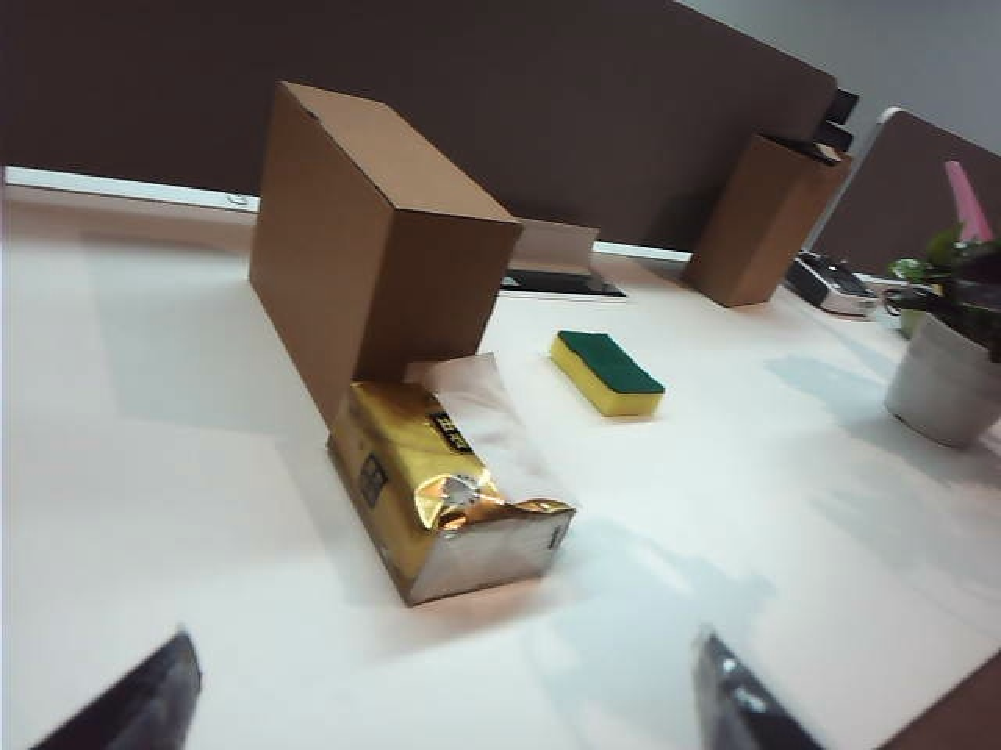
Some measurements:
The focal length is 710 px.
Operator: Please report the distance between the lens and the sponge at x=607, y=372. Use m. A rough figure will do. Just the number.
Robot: 0.67
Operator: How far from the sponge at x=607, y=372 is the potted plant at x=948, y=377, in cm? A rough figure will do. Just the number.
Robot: 48
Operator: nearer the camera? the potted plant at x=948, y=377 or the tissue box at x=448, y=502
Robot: tissue box
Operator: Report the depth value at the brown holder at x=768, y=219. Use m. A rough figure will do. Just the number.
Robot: 1.03
